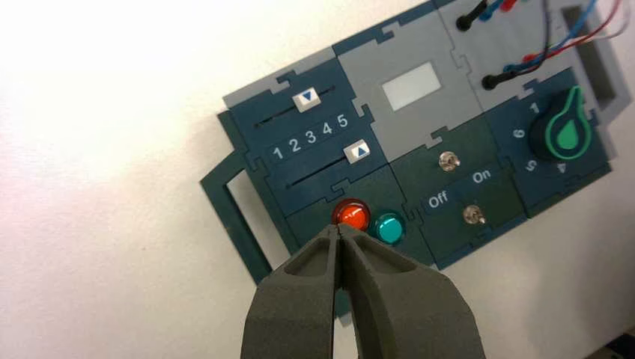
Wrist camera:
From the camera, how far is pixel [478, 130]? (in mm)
285 mm
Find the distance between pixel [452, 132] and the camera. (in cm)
28 cm
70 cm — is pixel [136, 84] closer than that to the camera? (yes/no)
yes
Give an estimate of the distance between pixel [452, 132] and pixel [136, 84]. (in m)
0.31 m
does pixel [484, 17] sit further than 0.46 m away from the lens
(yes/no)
no
